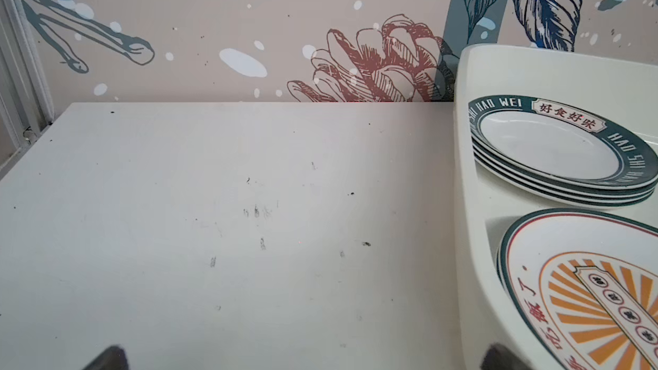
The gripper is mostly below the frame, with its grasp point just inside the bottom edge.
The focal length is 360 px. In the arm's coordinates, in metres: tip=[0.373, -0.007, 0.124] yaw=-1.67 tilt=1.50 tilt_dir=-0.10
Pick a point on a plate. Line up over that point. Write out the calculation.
Plate: pixel (539, 134)
Going straight down, the gripper lands: below the image
Gap right in the image ≈ 0.272 m
Gap up in the image ≈ 0.299 m
Image right, in the arm's axes = (cos(yaw), sin(yaw)) = (cos(-1.67), sin(-1.67)) = (-0.099, -0.995)
Image up, in the arm's axes = (-sin(yaw), cos(yaw)) = (0.995, -0.099)
Move = gap right × image right + gap up × image up = 0.272 × (-0.099, -0.995) + 0.299 × (0.995, -0.099) = (0.271, -0.300) m
New position = tip + move = (0.373, -0.007) + (0.271, -0.300) = (0.644, -0.307) m
Length of the move = √(0.271² + (-0.300)²) = 0.404 m
Lined up before the move (within 0.02 m)? 0.404 ≥ 0.02, so no
